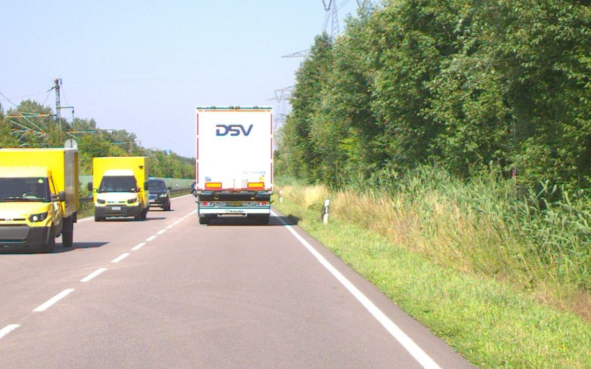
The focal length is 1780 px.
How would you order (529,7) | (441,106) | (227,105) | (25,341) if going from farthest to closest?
(227,105) → (441,106) → (529,7) → (25,341)

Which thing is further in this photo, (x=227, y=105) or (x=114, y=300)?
(x=227, y=105)

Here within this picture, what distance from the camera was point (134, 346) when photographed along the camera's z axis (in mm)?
16111

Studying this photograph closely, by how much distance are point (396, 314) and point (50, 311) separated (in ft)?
13.0

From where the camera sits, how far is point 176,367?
14523 millimetres

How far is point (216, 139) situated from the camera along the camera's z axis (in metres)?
58.0

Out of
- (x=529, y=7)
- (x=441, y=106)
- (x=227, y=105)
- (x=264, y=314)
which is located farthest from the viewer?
(x=227, y=105)

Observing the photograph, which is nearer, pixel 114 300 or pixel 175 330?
pixel 175 330

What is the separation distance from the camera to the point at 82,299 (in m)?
22.3

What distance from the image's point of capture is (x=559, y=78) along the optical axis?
3398cm

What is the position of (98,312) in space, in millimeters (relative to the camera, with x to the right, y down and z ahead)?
(-2251, 1451, 20318)

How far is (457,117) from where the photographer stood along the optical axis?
1888 inches

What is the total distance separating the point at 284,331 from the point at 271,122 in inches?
1596

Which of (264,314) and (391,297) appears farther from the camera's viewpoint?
(391,297)

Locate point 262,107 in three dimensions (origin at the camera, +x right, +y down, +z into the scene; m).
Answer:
(-1.10, -2.49, 58.28)

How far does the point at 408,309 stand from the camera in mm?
20625

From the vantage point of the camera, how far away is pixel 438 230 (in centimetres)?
3862

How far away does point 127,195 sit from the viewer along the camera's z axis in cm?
6777

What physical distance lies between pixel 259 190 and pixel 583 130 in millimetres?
27239

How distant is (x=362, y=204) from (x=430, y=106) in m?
6.48

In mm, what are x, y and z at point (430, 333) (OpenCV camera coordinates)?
(1341, 1471, 17712)

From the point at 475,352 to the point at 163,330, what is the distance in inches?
150

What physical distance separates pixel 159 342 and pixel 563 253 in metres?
13.6
